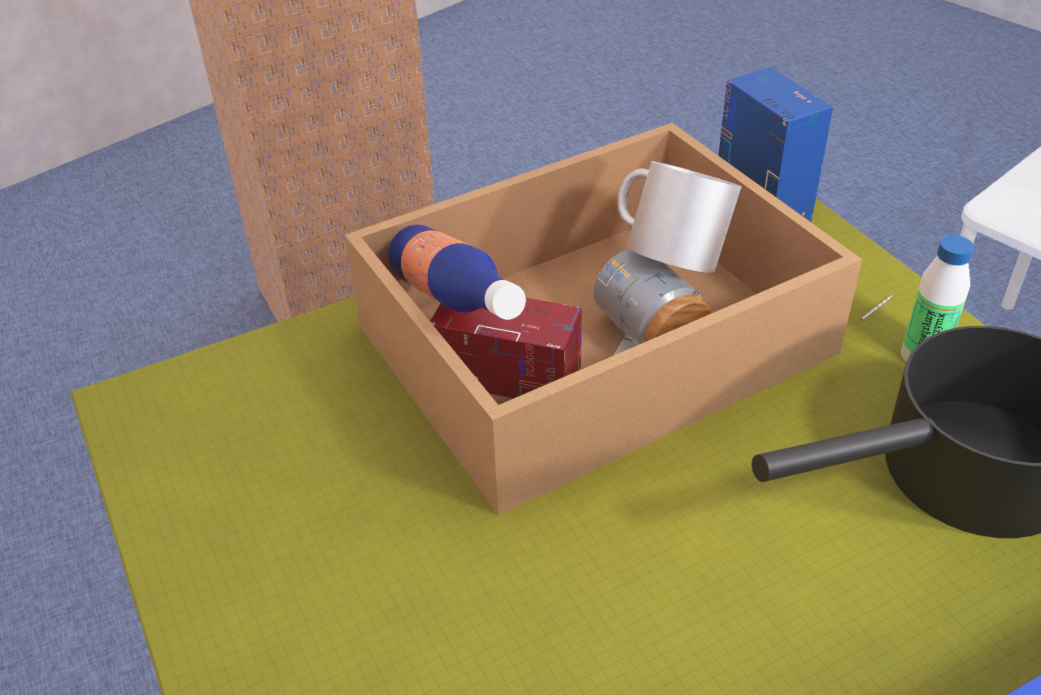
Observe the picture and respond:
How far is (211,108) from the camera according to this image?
338.1 cm

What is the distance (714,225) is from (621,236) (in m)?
0.229

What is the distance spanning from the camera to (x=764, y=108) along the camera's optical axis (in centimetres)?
114.0

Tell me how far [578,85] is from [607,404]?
104.66 inches

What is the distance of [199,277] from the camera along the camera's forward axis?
2730mm

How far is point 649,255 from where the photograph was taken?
1.030 meters

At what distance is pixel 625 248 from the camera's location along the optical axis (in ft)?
4.008

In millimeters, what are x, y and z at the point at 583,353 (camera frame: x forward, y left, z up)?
(1090, -64, -6)

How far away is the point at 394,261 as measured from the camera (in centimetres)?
105.6

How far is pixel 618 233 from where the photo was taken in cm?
124.3

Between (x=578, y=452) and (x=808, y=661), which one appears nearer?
(x=808, y=661)

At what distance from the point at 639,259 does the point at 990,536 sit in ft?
1.348

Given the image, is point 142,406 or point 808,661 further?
point 142,406

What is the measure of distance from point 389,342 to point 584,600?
331 mm

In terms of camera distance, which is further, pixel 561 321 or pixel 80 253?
pixel 80 253

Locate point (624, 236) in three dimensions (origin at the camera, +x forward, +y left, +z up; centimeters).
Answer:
(123.9, -12.1, 12.9)

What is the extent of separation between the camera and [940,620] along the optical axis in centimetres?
84.9
